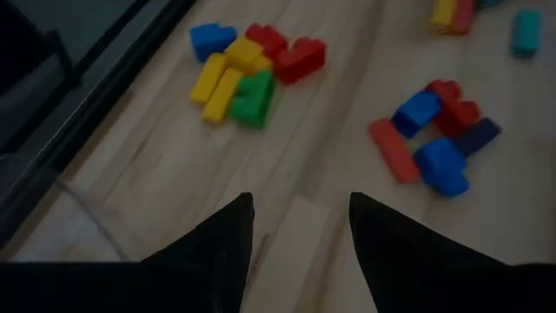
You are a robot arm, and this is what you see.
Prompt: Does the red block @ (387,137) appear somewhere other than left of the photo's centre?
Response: yes

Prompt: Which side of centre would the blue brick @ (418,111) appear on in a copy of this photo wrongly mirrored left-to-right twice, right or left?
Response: right

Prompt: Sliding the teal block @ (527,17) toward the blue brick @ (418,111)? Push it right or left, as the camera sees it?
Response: left

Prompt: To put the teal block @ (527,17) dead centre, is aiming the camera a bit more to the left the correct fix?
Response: no

